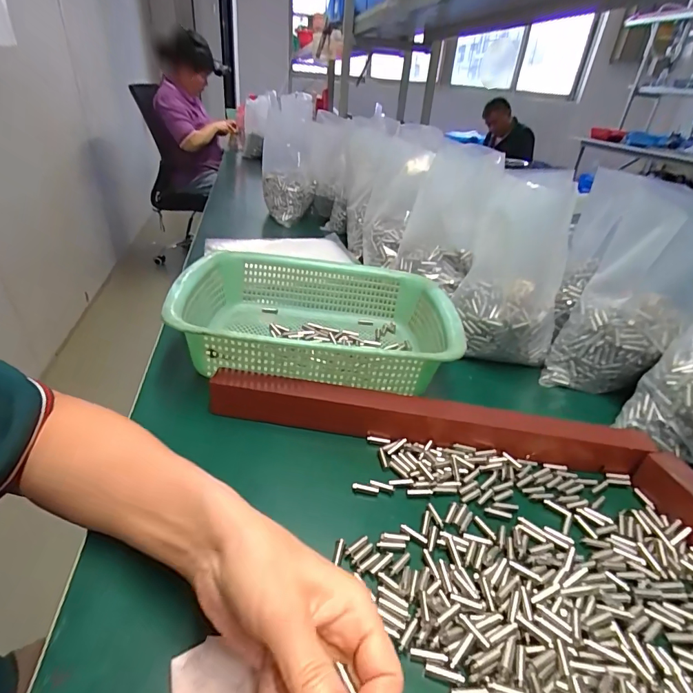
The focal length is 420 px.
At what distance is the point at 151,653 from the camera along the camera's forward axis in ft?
0.738

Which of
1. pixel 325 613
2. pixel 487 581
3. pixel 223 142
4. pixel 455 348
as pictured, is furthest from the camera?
pixel 223 142

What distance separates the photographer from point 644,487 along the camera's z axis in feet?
1.191

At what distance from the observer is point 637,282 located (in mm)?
429

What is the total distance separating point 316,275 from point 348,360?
0.463 ft

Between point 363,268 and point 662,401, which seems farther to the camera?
point 363,268

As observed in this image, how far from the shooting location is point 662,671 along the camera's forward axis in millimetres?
240

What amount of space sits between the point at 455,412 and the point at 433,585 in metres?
0.146

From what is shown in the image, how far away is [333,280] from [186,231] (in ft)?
6.733

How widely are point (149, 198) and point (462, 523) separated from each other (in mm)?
2290

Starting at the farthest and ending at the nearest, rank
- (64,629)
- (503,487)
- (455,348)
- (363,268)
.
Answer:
1. (363,268)
2. (455,348)
3. (503,487)
4. (64,629)

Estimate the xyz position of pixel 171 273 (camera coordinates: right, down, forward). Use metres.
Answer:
(-1.052, -0.436, 2.490)

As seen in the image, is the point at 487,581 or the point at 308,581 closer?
the point at 308,581

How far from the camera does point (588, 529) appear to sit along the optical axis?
1.059ft

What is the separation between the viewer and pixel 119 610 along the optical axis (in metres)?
0.240

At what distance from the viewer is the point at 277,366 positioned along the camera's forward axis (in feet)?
1.282

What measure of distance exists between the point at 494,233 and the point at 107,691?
553 millimetres

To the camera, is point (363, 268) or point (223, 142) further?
point (223, 142)

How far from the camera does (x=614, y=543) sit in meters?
0.313

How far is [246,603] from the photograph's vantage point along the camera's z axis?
7.27 inches

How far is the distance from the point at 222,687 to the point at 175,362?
0.271 metres

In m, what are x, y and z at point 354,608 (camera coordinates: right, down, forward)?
(0.004, 0.125, 0.198)

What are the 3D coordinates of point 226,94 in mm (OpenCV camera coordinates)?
(-720, -1511, 2485)
